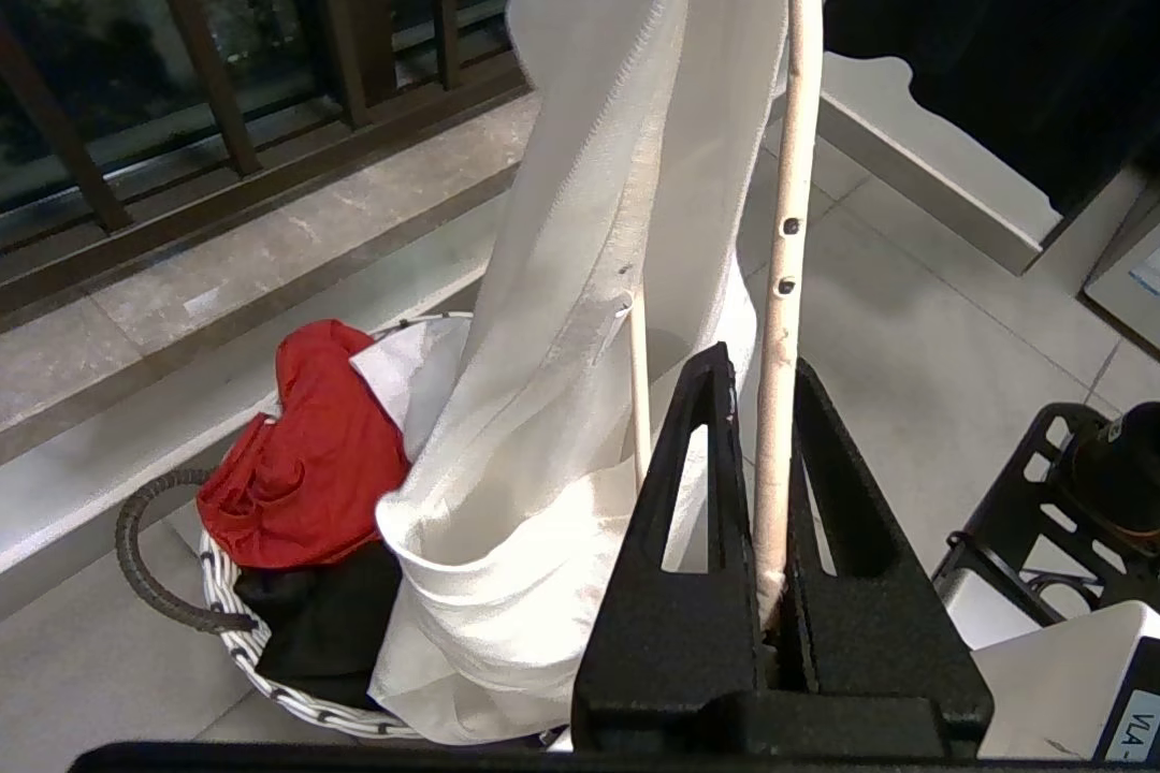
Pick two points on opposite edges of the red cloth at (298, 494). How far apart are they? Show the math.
True span ≈ 16.7 cm
Opposite edges: (258, 567), (362, 380)
Span in the image = √((362 - 258)² + (567 - 380)²) = 214 px
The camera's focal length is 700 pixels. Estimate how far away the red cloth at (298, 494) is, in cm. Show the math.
Distance from the camera = focal length × true span / span in the image = 700 × 16.7 / 214 = 54.6 cm
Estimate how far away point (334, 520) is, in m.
0.547
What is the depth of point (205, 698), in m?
0.762
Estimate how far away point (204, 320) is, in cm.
68.9
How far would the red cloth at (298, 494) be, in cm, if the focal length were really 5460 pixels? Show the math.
Distance from the camera = focal length × true span / span in the image = 5460 × 16.7 / 214 = 426.1 cm
